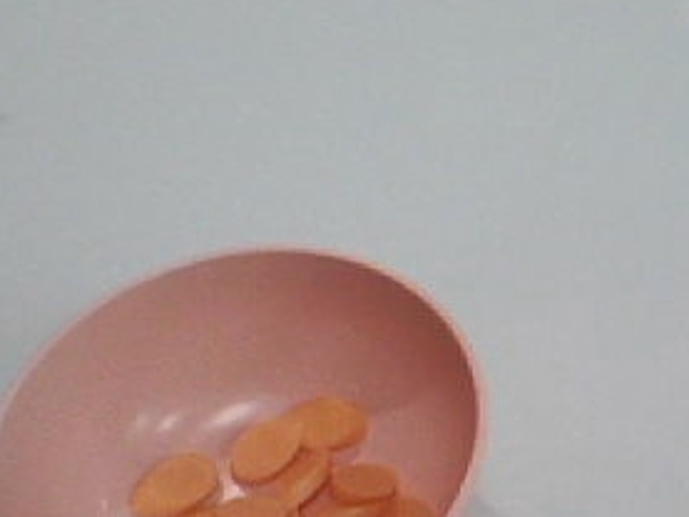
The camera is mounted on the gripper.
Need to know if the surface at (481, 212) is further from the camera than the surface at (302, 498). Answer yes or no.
yes

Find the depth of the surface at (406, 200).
46.3 centimetres

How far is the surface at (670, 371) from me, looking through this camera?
39.0 centimetres

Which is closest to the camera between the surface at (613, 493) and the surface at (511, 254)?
the surface at (613, 493)

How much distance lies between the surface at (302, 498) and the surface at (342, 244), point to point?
11.1 centimetres

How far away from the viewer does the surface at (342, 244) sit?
45.2 centimetres

